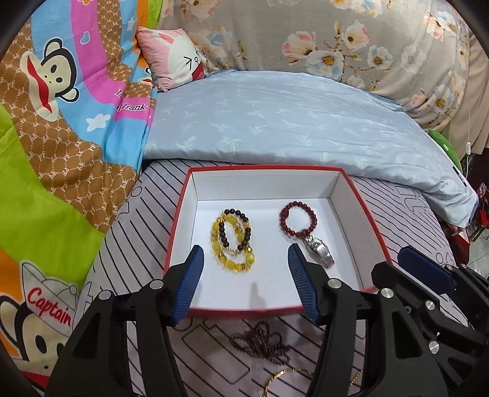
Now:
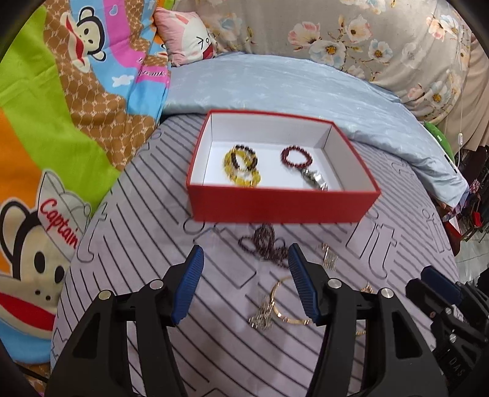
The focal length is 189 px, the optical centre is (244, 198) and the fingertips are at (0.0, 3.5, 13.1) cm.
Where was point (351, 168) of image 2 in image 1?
[361, 232]
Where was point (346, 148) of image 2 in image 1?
[357, 205]
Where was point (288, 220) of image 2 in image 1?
[286, 311]
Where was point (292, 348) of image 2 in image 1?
out of view
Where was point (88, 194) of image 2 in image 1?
[70, 274]
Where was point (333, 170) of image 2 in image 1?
[341, 227]
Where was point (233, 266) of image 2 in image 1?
[226, 364]
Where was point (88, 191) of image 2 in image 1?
[70, 270]
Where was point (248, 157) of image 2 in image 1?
[240, 226]
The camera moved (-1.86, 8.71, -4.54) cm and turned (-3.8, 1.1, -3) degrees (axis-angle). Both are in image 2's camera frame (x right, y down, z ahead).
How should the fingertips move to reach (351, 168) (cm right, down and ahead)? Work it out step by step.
In image 1: (361, 232)
Lens distortion: too large to triangulate
Estimated depth ≈ 25.5 cm
Right of the camera ≈ 16.5 cm
Down from the camera ≈ -4.7 cm
From the fingertips = (right, down, depth) − fingertips = (16.5, -4.7, 25.5) − (0.0, 3.5, 13.1) = (16.5, -8.2, 12.4) cm
Is that point where the fingertips would close? no
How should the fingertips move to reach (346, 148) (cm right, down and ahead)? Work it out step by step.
In image 1: (357, 205)
Lens distortion: too large to triangulate
Estimated depth ≈ 26.6 cm
Right of the camera ≈ 16.6 cm
Down from the camera ≈ -8.2 cm
From the fingertips = (right, down, depth) − fingertips = (16.6, -8.2, 26.6) − (0.0, 3.5, 13.1) = (16.6, -11.7, 13.5) cm
Is that point where the fingertips would close? no
